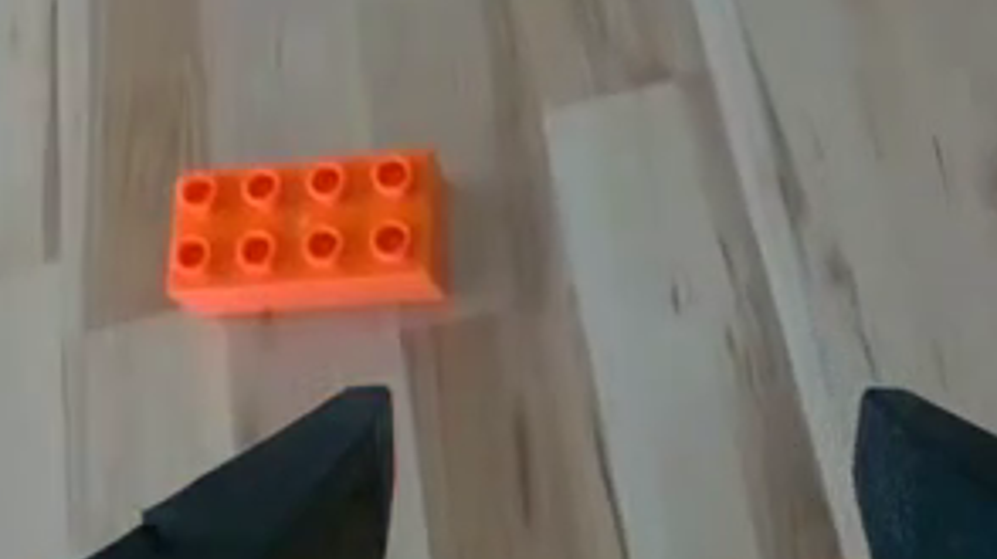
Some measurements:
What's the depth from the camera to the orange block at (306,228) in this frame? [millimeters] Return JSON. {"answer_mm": 258}
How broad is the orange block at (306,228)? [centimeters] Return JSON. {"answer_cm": 3.5}
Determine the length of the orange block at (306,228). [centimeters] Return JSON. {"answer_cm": 6.5}
